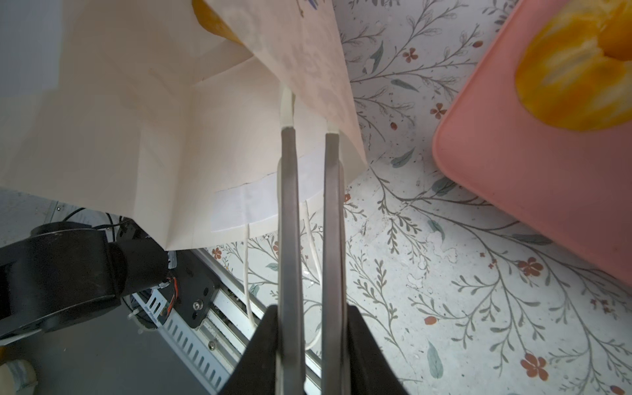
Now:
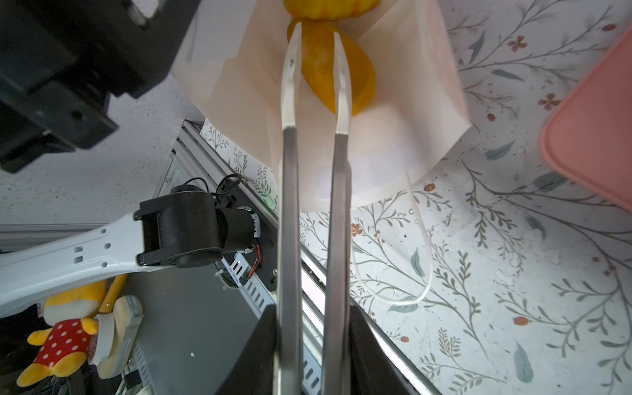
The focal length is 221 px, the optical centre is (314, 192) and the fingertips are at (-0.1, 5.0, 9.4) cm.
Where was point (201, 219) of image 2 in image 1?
[73, 266]
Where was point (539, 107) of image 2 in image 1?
[431, 116]
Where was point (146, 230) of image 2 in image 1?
out of view
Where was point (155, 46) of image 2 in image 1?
out of view
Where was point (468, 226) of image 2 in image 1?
[382, 234]
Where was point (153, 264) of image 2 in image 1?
[7, 336]
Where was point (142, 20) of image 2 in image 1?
out of view
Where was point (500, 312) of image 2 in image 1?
[413, 314]
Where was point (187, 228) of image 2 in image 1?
[50, 283]
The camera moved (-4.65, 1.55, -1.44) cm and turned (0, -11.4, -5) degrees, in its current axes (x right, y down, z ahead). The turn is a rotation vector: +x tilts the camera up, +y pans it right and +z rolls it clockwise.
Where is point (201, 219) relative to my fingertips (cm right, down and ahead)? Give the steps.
Same point in image 1: (73, 266)
Lens distortion: small
With the camera's turn undone = (73, 266) rotated by (0, 11.4, 5) degrees = (149, 238)
Parallax in x = 149 − 201 = -52 px
Pixels from centre = 149 − 314 = -165 px
Depth = (focal length × move right − pixels from centre × move ahead) / parallax = (221 × (-4.65) − (-165) × (-1.44)) / (-52) = (-1027.65 − 237.6) / (-52) = -1265.25 / (-52) = 24.3 cm
Right of the camera ≈ -12.4 cm
Down from the camera ≈ 2.8 cm
Offset = (right, down, depth) − fingertips = (-12.4, 2.8, 24.3) − (-0.1, 5.0, 9.4) = (-12.3, -2.2, 14.9) cm
Between the fingers? no
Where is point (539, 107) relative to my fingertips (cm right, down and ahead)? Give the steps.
Same point in image 1: (431, 116)
Lens distortion: small
With the camera's turn undone = (431, 116) rotated by (0, 11.4, 5) degrees = (502, 119)
Parallax in x = 502 − 539 = -37 px
Pixels from centre = 502 − 314 = 188 px
Depth = (focal length × move right − pixels from centre × move ahead) / parallax = (221 × (-4.65) − 188 × (-1.44)) / (-37) = (-1027.65 − (-270.72)) / (-37) = -756.93 / (-37) = 20.5 cm
Right of the camera ≈ 21.0 cm
Down from the camera ≈ -7.4 cm
Offset = (right, down, depth) − fingertips = (21.0, -7.4, 20.5) − (-0.1, 5.0, 9.4) = (21.1, -12.4, 11.1) cm
Between the fingers? no
